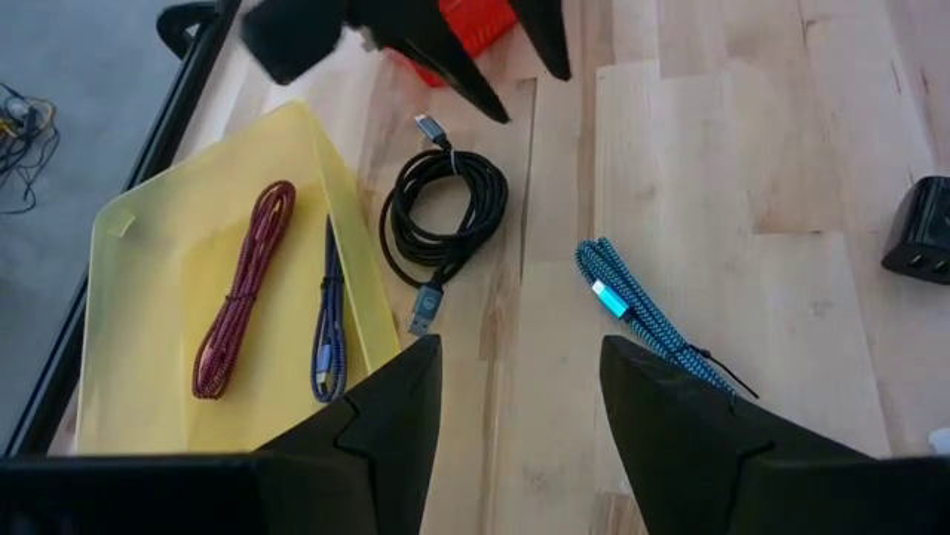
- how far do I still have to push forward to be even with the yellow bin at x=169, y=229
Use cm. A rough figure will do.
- 28 cm
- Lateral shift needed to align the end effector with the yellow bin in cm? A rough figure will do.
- 27 cm left
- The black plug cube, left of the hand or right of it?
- right
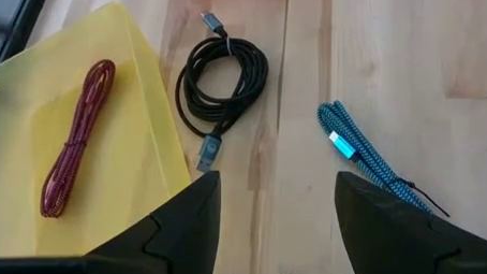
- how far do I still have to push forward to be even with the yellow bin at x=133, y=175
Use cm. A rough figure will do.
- 20 cm
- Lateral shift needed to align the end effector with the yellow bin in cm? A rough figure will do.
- 12 cm left
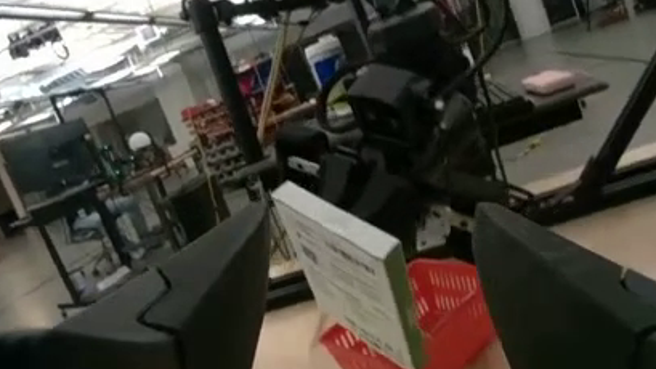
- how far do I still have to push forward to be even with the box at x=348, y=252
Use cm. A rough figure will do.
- 13 cm
